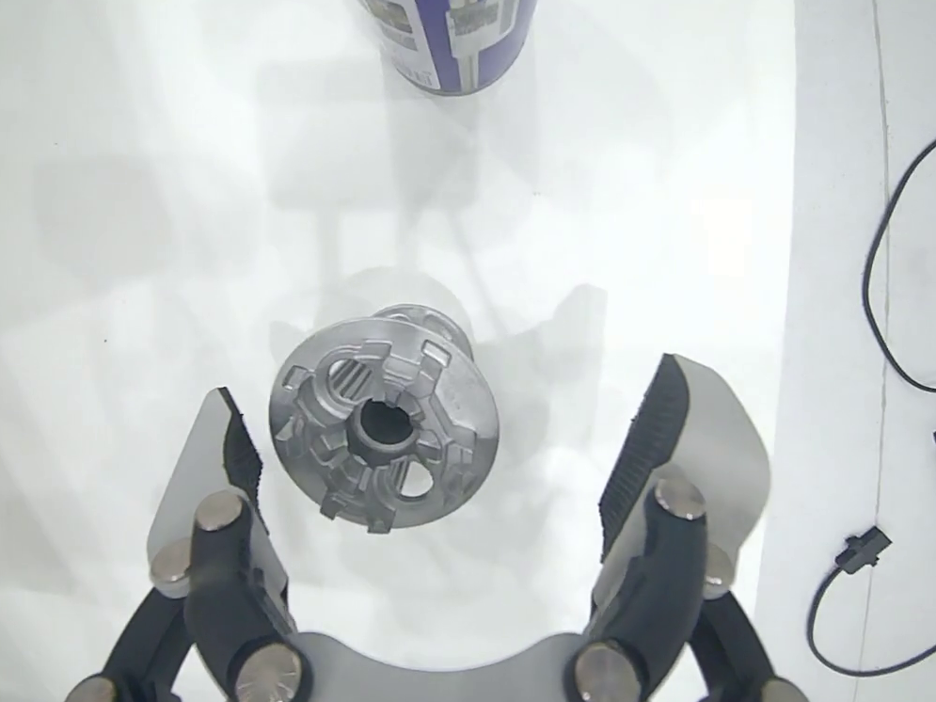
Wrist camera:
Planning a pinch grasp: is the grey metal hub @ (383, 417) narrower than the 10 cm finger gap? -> yes
